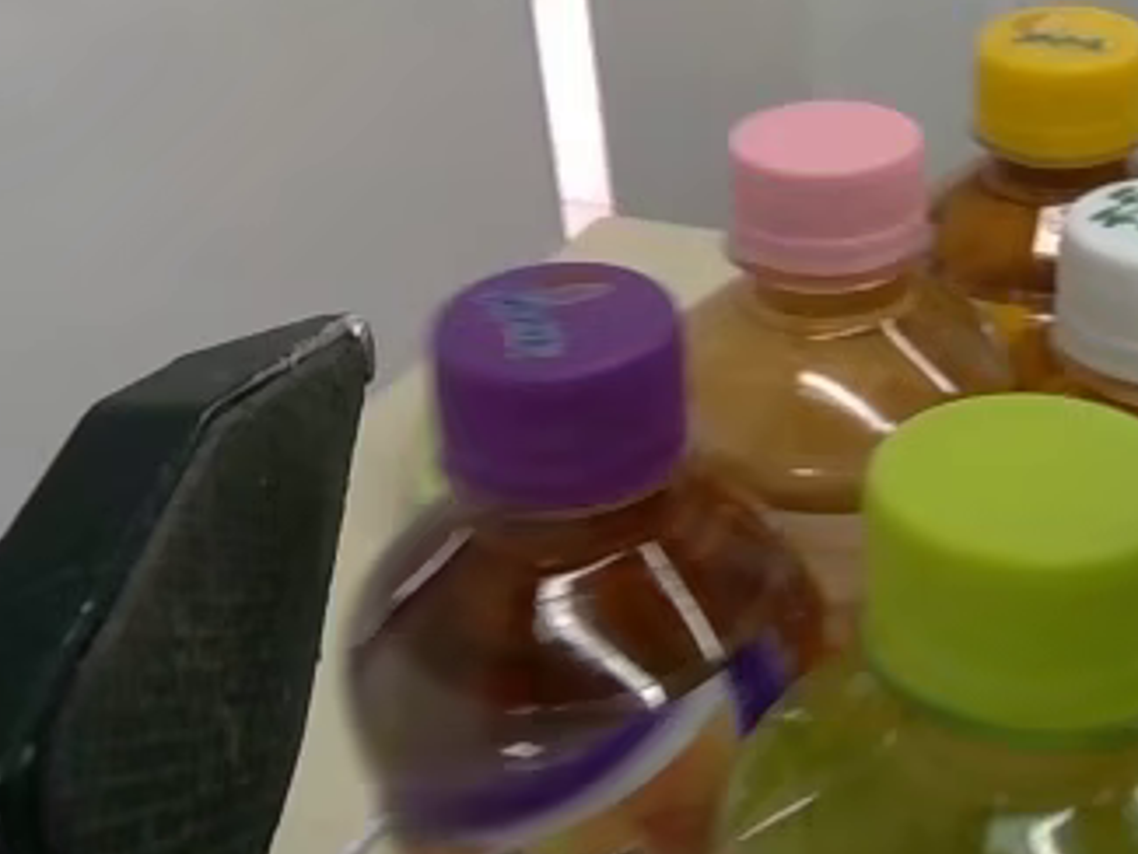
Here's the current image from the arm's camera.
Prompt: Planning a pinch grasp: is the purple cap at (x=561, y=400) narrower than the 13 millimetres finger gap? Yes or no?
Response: No.

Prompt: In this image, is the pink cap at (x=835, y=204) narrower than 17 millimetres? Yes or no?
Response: No.

